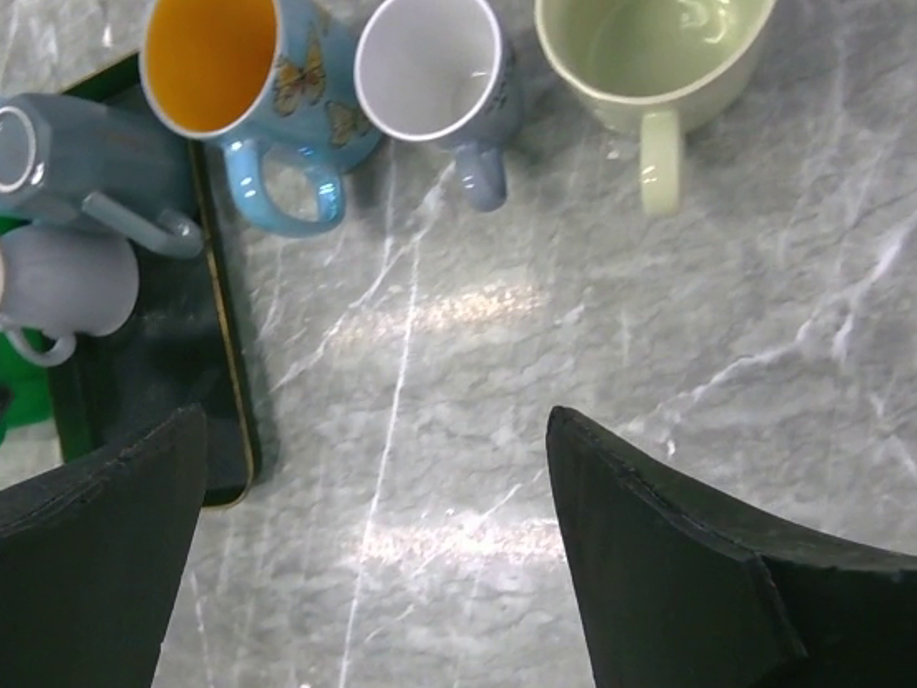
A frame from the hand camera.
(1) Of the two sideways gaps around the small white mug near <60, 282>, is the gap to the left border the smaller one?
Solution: yes
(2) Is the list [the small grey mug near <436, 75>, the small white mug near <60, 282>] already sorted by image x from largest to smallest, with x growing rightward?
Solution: yes
